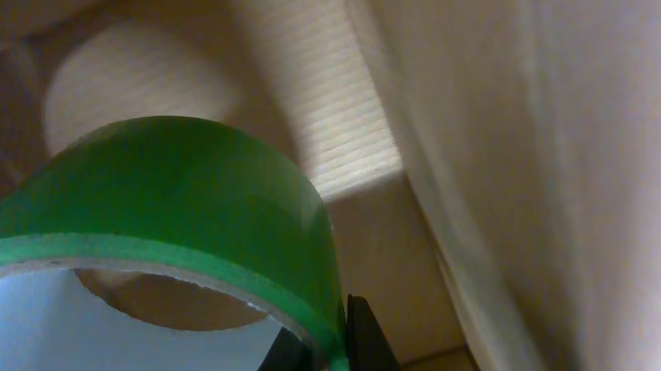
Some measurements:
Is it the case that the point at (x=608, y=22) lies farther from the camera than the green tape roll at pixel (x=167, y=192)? Yep.
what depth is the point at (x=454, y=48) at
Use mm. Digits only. 118
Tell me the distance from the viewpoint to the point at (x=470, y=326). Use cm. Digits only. 16.7
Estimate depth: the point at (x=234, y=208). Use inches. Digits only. 2.7
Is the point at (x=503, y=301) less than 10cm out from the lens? Nope.
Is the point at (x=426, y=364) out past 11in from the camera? Nope.
